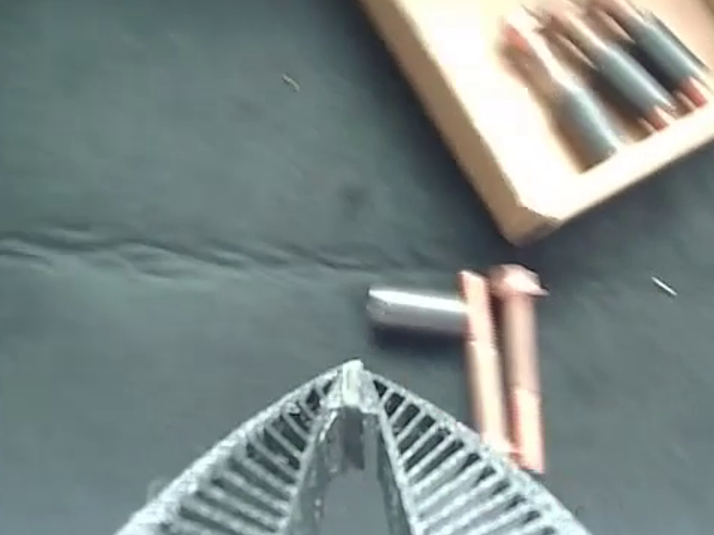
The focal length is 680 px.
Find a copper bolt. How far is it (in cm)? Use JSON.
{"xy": [516, 286], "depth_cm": 26.1}
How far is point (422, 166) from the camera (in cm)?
27.3
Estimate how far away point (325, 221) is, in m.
0.259
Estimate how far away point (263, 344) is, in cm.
24.4
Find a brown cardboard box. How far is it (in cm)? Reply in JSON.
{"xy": [437, 0], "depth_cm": 28.7}
